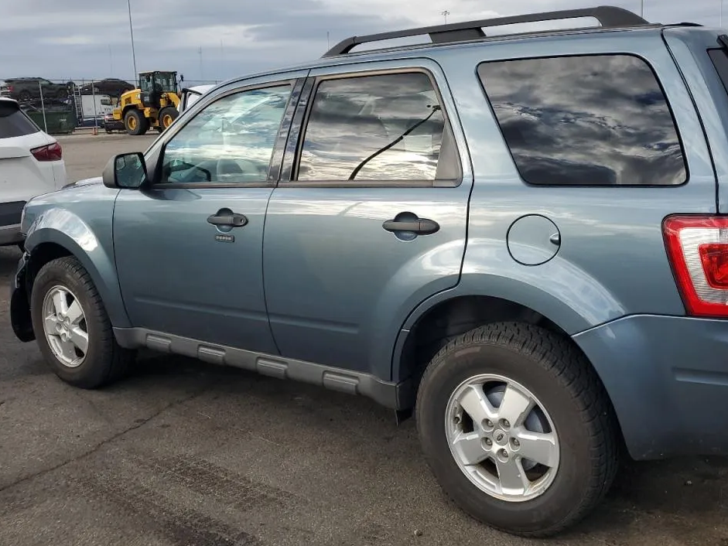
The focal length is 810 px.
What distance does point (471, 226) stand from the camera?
2938mm

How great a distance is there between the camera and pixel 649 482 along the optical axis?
3.37 metres

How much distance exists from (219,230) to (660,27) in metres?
2.09

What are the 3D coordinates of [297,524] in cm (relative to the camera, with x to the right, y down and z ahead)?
(-25, 97, 317)

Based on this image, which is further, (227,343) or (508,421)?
(227,343)

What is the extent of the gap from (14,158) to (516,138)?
19.7 feet

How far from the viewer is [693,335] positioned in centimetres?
252

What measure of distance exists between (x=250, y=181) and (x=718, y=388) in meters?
2.22

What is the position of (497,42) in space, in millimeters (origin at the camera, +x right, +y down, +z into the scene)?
(511, -883, 3072)

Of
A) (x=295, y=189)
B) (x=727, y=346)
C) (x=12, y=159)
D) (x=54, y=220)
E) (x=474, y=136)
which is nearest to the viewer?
(x=727, y=346)

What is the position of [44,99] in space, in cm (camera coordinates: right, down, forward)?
(-1521, -830, 3970)

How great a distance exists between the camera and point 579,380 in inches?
108

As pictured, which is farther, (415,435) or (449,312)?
(415,435)

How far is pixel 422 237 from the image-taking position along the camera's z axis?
308 cm

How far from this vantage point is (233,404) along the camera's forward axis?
177 inches

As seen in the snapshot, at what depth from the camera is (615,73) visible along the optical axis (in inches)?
108

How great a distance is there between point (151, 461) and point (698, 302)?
2.54 m

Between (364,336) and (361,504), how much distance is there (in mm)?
678

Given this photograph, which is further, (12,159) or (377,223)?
(12,159)

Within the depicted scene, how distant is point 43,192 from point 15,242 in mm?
591

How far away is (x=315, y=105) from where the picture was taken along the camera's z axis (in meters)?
3.63

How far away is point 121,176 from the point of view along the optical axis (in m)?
4.20

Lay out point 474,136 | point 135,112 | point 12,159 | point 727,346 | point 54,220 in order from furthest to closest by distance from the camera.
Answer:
point 135,112, point 12,159, point 54,220, point 474,136, point 727,346
